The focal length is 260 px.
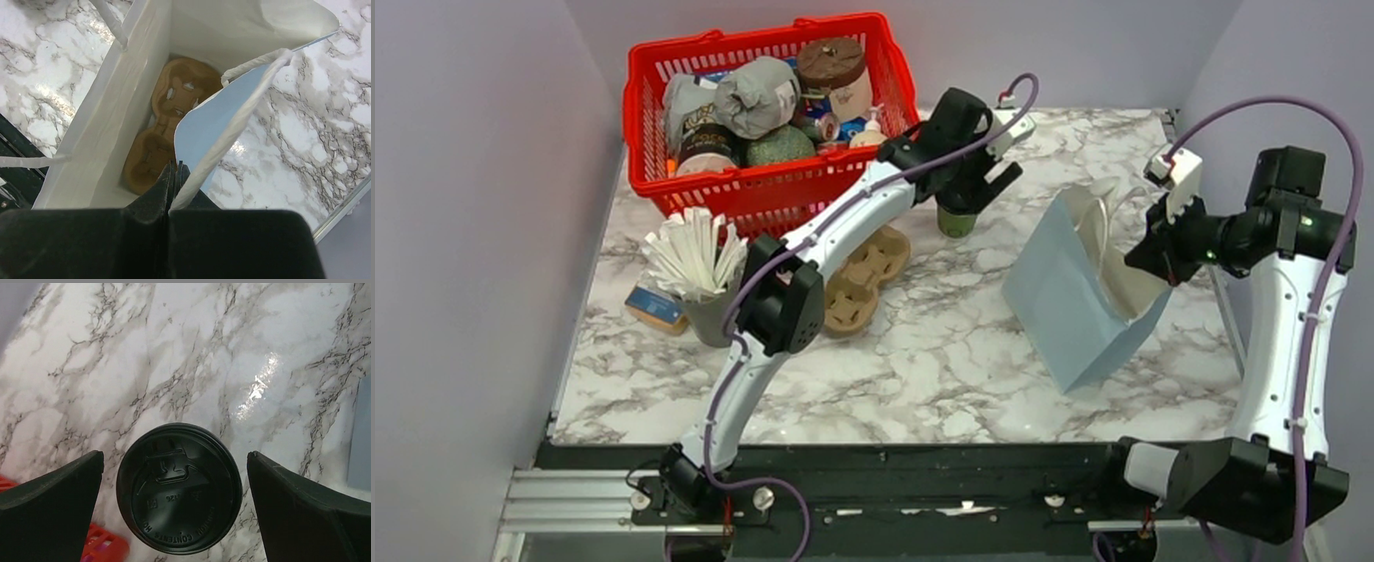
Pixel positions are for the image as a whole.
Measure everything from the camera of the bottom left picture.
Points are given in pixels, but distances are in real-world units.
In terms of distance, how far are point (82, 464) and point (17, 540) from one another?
4.8 centimetres

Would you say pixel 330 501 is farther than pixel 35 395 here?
No

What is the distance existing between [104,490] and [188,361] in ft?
0.59

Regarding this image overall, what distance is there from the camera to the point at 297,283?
0.911 feet

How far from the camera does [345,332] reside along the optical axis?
26.6 cm

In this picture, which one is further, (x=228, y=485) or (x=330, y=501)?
(x=228, y=485)

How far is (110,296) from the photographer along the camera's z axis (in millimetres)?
318

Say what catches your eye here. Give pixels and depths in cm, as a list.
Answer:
- takeout coffee [179, 487]: 17.1 cm

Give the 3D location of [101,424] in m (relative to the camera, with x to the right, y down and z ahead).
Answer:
(-0.102, 0.003, 0.310)

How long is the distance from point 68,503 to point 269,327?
263 millimetres

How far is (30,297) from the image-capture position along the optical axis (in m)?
0.34

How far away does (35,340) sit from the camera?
335 mm

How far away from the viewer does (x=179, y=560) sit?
28.3 centimetres

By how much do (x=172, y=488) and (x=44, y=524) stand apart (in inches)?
3.68

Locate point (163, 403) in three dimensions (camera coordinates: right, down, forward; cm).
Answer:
(-2.5, -2.1, 29.7)

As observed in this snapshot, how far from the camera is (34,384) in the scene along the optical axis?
33.1cm

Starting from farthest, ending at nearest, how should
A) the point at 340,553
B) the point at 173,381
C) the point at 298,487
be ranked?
1. the point at 173,381
2. the point at 298,487
3. the point at 340,553

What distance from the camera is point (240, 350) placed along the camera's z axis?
0.935 feet
